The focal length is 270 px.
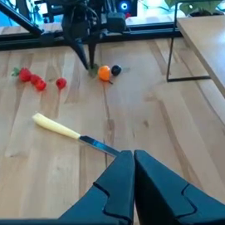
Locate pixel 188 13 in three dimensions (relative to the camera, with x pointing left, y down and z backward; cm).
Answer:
(-18.4, -23.8, -65.6)

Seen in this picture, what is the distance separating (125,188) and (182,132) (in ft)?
1.449

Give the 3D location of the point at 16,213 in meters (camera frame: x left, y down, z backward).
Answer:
(0.137, 0.144, -0.379)

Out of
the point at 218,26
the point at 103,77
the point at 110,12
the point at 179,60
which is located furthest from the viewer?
the point at 179,60

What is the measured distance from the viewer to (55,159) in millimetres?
455

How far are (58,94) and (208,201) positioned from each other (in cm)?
56.0

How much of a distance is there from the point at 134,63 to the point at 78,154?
1.078 feet

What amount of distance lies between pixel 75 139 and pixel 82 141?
15 millimetres

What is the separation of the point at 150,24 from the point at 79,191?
0.618 meters

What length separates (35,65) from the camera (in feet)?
2.327

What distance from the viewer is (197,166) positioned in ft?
1.424

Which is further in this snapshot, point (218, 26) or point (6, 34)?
point (6, 34)

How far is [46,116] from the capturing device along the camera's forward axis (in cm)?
54.5

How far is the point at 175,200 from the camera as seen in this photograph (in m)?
0.066

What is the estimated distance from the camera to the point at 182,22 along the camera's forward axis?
521 mm

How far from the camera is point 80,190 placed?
0.406 m

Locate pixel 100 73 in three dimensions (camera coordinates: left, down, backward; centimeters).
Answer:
(2.7, -9.1, -63.3)

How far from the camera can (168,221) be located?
2.59 inches

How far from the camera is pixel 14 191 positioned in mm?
408

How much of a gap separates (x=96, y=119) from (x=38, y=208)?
0.673ft

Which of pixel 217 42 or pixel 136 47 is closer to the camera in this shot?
pixel 217 42

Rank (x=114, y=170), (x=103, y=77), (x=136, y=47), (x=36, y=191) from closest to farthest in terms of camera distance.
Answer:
(x=114, y=170) < (x=36, y=191) < (x=103, y=77) < (x=136, y=47)

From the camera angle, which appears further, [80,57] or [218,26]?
[80,57]
